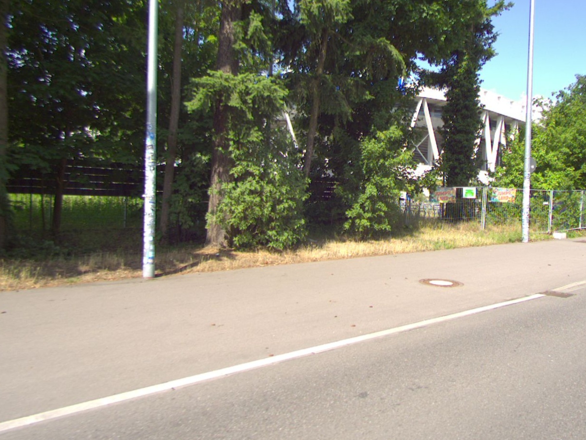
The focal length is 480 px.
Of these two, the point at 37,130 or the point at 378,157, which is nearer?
the point at 37,130

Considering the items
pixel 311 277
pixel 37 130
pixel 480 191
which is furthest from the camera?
pixel 480 191

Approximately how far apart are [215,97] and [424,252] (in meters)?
7.07

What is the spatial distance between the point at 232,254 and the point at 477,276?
5.40 meters

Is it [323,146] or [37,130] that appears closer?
[37,130]

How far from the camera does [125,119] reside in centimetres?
1242

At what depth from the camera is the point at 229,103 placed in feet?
33.3

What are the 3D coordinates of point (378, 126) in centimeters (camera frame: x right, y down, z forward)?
(274, -288, 1488)

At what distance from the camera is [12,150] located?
10314 mm

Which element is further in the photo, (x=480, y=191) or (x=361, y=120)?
(x=480, y=191)

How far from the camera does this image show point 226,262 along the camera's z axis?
10293 millimetres

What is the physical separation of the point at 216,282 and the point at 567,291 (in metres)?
6.40

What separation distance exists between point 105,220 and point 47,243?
386 centimetres

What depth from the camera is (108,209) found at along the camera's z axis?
53.6 feet

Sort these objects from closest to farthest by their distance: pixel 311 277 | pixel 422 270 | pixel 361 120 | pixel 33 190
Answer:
pixel 311 277 → pixel 422 270 → pixel 33 190 → pixel 361 120

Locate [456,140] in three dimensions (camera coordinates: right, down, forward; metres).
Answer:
(7.52, -3.51, 21.31)

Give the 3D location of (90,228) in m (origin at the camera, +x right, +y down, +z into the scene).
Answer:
(-6.07, 0.25, 14.86)

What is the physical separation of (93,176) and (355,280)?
8.98 meters

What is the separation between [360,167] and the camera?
1515 cm

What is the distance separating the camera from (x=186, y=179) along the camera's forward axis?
44.7ft

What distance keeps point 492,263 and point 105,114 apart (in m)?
11.9

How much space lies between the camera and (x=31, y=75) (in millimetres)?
10666

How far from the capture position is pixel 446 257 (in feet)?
41.3
